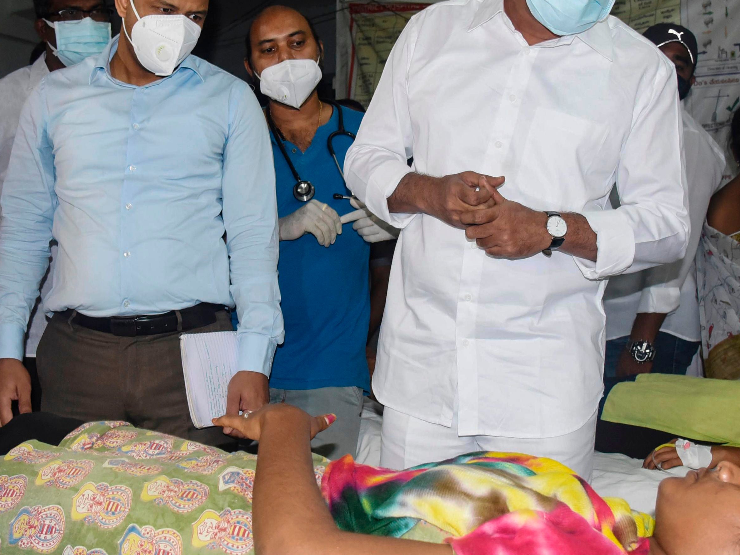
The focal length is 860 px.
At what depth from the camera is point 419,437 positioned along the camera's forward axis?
1.92 m

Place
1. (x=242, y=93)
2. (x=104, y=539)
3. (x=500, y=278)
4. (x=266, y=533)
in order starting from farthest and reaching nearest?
1. (x=242, y=93)
2. (x=500, y=278)
3. (x=104, y=539)
4. (x=266, y=533)

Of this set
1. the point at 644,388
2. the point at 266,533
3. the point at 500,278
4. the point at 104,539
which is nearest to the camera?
the point at 266,533

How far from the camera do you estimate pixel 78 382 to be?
2.13 meters

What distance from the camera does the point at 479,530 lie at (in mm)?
1282

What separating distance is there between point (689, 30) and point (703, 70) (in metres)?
0.34

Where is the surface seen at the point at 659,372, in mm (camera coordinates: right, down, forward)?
(1122, 370, 3415)

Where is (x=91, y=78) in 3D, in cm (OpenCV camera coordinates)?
(-74, -53, 223)

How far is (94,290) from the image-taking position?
6.85 feet

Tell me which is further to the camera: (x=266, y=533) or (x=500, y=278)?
(x=500, y=278)

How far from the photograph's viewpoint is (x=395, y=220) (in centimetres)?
196

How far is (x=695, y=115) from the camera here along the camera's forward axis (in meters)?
5.10

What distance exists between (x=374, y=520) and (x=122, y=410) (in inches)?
36.3

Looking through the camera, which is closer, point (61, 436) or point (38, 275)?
point (61, 436)

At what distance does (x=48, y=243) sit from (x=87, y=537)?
106 cm

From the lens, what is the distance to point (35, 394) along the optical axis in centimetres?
309

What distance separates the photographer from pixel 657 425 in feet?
9.45

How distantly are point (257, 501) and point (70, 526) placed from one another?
0.45m

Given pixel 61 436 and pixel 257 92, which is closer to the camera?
pixel 61 436

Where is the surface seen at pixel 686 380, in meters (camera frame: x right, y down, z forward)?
(1.07, 0.35, 2.96)

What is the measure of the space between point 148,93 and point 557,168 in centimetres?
107

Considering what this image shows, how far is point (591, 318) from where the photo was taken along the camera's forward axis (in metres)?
1.92

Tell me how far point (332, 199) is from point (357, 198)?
0.25 m
